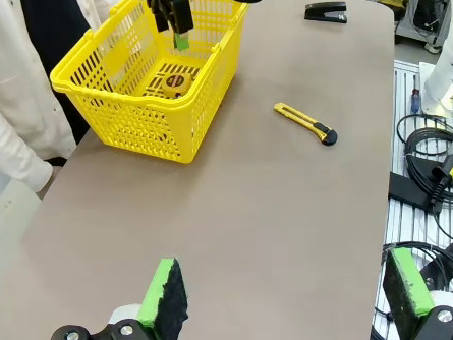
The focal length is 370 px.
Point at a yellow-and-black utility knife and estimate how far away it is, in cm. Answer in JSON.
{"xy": [328, 135], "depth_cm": 68.9}
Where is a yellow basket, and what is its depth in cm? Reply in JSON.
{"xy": [113, 73], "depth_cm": 66.4}
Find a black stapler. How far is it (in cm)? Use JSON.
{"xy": [328, 10], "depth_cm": 95.1}
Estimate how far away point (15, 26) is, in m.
0.511
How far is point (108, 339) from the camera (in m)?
0.093
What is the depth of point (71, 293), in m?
0.486
